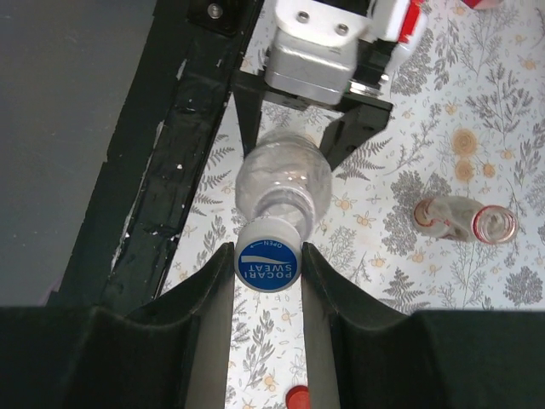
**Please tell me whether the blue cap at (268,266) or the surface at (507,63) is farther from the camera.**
The surface at (507,63)

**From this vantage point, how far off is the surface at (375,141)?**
46.8 centimetres

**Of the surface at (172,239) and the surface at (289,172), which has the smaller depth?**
The surface at (289,172)

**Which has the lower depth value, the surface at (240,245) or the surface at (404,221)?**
The surface at (240,245)

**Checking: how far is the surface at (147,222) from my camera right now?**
44.1 centimetres

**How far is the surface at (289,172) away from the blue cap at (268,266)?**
6.1 centimetres

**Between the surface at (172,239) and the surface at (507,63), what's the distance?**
54.5 centimetres

